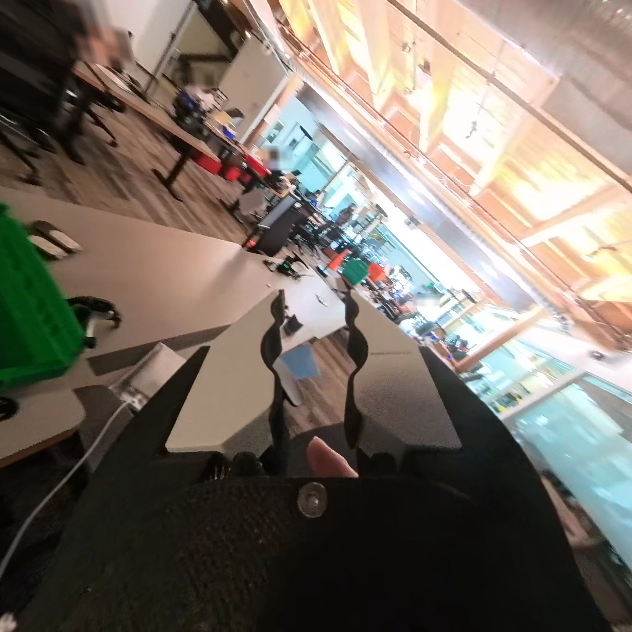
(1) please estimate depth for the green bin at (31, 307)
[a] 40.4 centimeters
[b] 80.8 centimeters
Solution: a
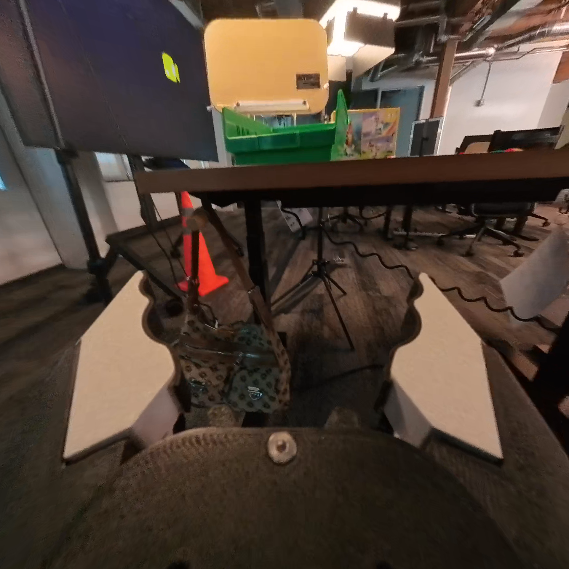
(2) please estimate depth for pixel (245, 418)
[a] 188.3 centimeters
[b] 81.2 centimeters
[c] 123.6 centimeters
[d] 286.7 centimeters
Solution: b
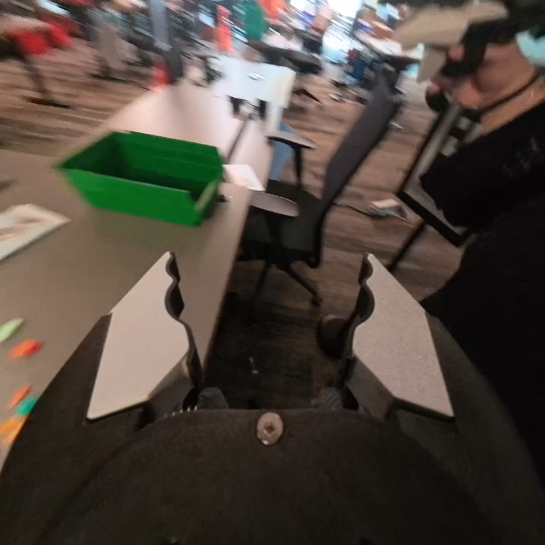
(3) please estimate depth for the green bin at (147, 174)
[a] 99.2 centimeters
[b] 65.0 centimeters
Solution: b
